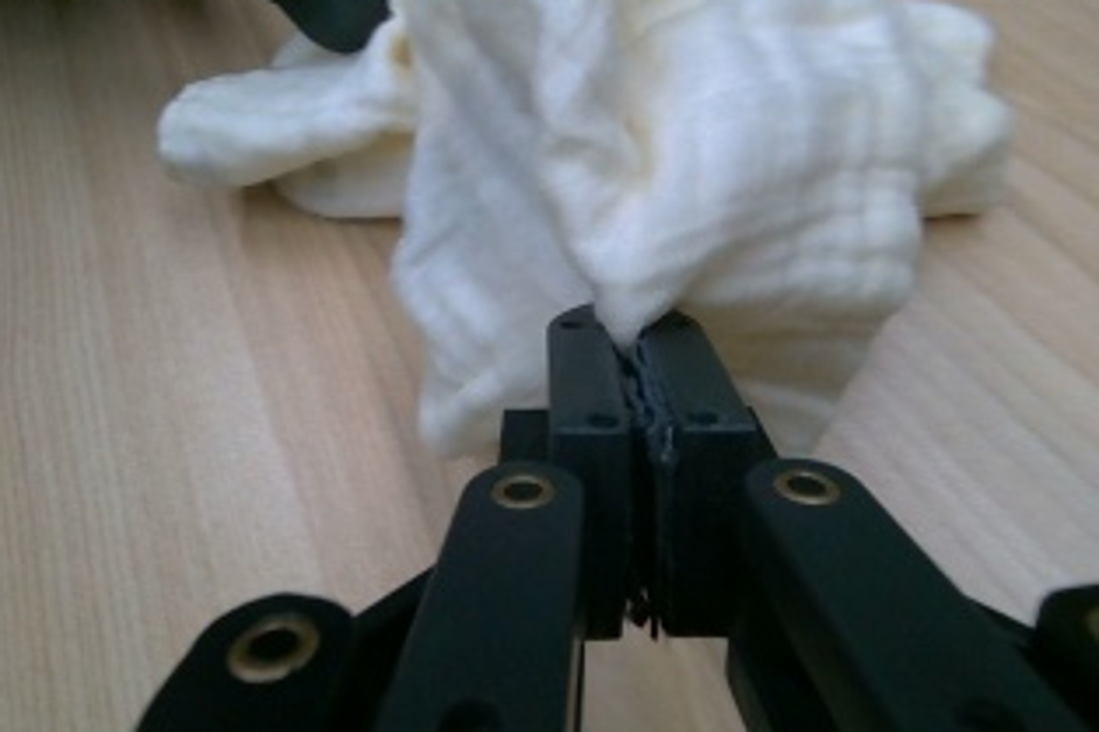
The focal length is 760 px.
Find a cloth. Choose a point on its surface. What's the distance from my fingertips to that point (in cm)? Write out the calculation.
Where the fingertips would meet: at (612, 355), depth: about 11.2 cm
Cloth: at (684, 117), depth: about 9.4 cm
Ahead = object depth - fingertip depth = 9.4 - 11.2 = -1.8 cm
Right of the fingertips: about 0.7 cm
Down from the fingertips: about -3.0 cm
Straight-line distance = sqrt(ahead^2 + right^2 + down^2) = sqrt((-1.8)^2 + 0.7^2 + (-3.0)^2) = 3.6 cm
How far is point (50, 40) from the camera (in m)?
0.229
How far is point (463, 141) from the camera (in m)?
0.122
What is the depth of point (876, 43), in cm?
11.0
